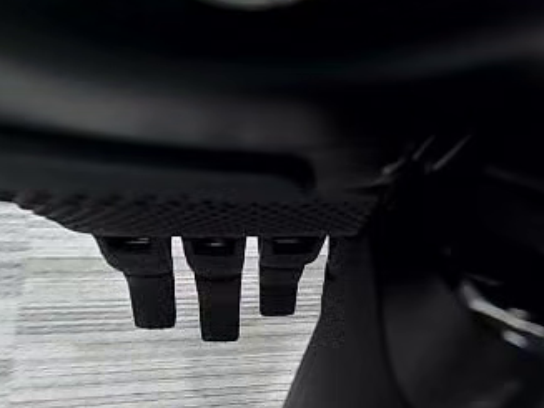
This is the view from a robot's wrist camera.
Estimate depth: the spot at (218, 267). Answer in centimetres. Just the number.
13.2
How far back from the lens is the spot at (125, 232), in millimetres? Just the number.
90
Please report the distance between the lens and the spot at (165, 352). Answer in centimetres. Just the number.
53.4
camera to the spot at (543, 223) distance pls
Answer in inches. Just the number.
2.4
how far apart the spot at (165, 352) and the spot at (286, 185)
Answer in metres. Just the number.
0.509
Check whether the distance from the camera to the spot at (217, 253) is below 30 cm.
Yes
